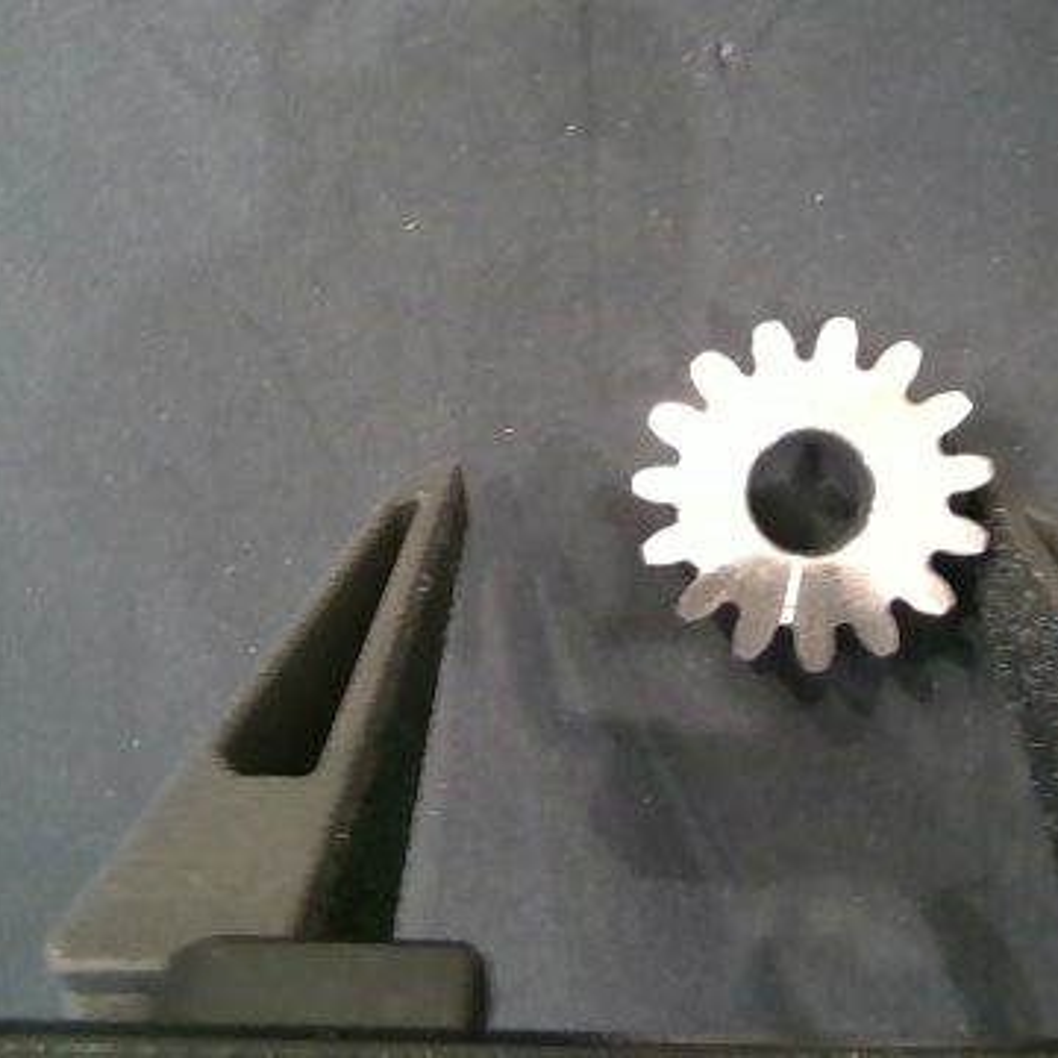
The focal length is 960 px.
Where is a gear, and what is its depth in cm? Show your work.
Pixel: (821, 407)
Endpoints: (773, 322), (845, 625)
Size in the image = √((845 − 773)² + (625 − 322)²) = 311 px
Physical size ≈ 3.8 cm
Distance from the camera = focal length × physical size / size in the image = 960 × 3.8 / 311 = 11.7 cm
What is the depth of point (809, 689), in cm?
14.1
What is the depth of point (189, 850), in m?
0.070
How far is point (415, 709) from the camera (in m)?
0.094
